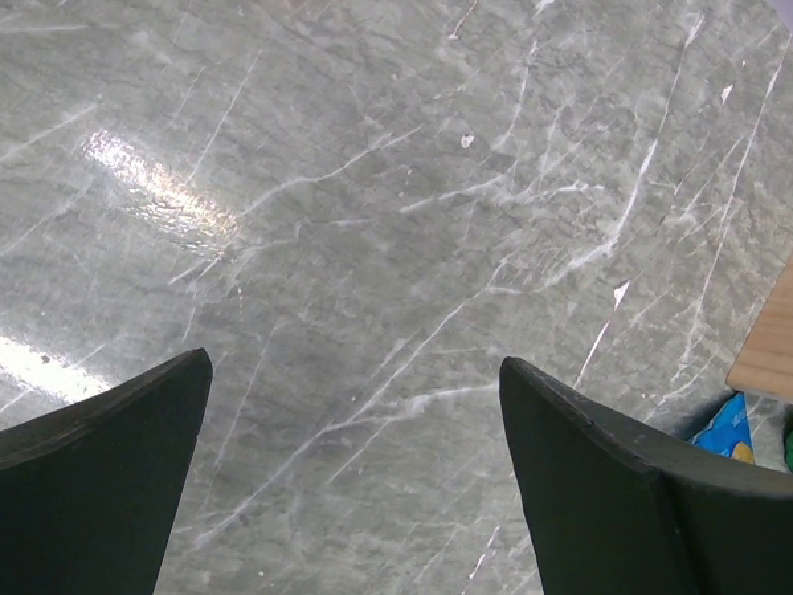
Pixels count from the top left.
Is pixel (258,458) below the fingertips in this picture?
yes
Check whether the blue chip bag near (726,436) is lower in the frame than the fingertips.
yes
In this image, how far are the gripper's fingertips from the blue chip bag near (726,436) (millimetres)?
409
